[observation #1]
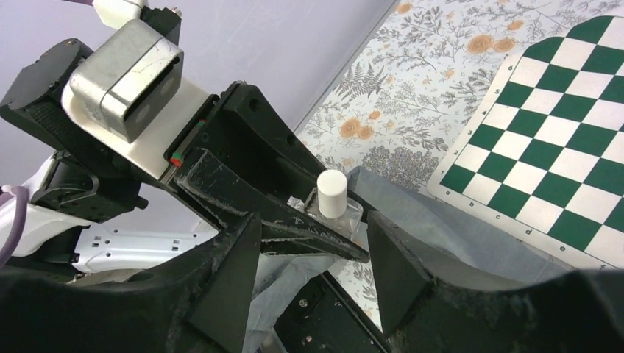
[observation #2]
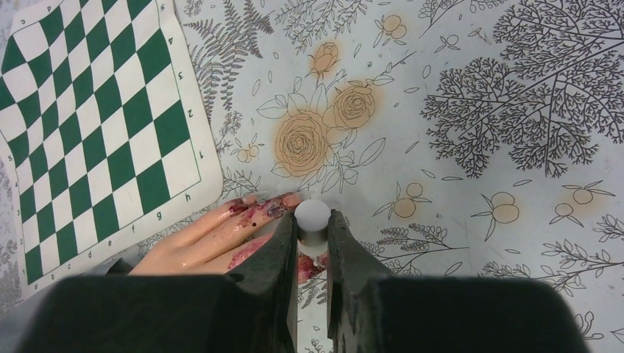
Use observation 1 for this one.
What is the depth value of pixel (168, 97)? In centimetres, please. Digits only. 16.3
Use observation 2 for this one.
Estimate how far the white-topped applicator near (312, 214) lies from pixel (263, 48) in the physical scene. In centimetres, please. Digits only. 14.7
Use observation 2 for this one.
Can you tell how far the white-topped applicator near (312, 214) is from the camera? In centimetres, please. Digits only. 13.5
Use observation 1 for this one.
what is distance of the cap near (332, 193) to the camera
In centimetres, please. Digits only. 16.1
